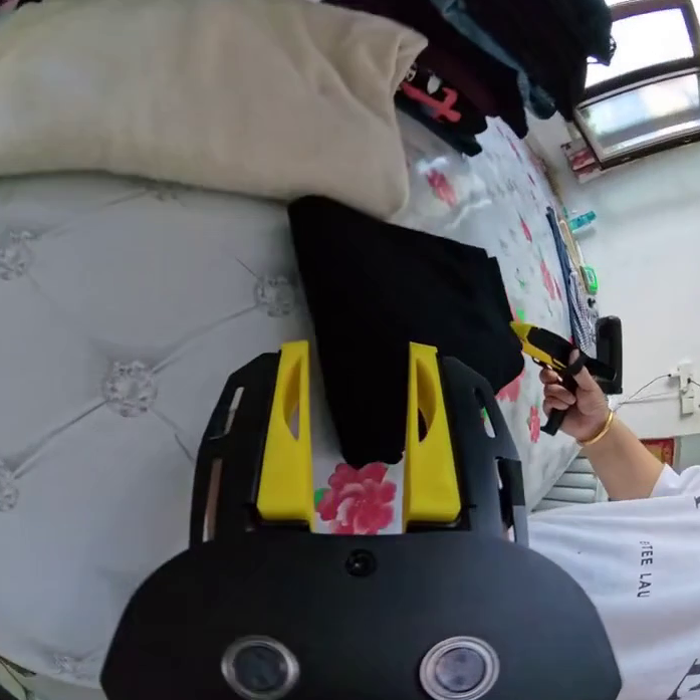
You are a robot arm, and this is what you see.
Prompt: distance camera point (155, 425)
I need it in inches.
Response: 5.2 inches from the camera.

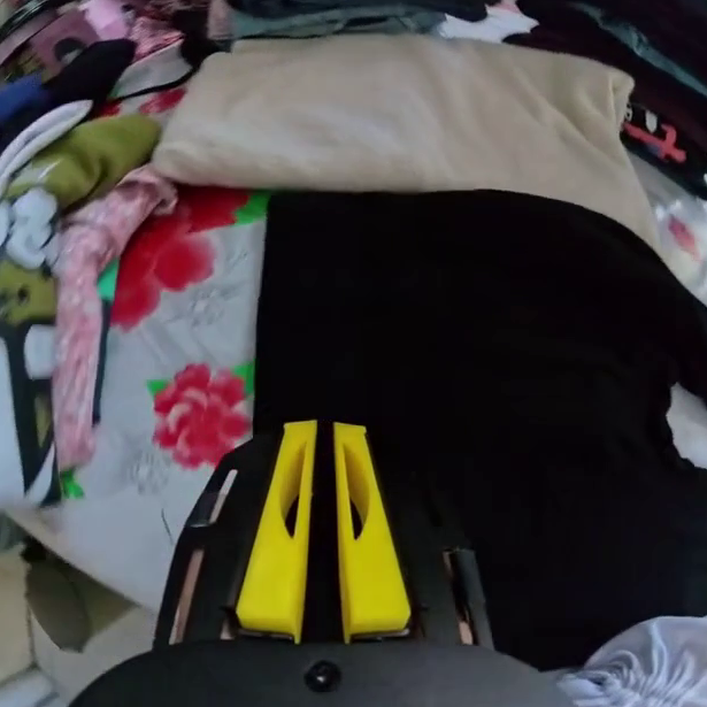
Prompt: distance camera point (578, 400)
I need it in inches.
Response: 7.6 inches from the camera.

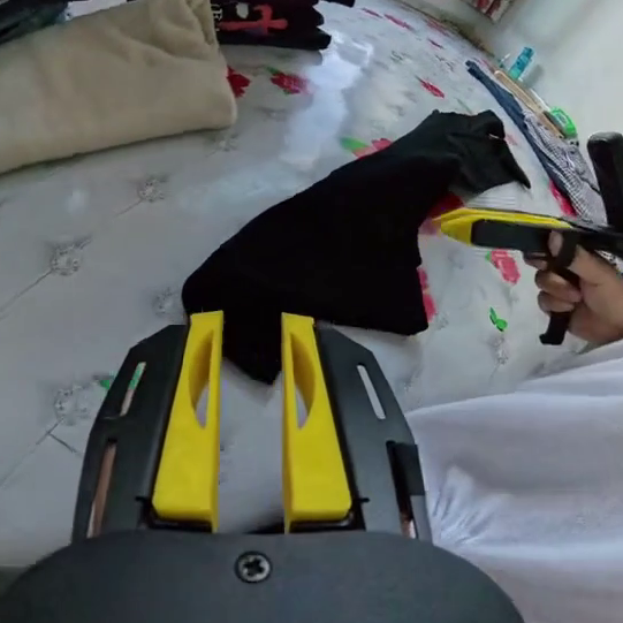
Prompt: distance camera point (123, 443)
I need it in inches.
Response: 2.6 inches from the camera.

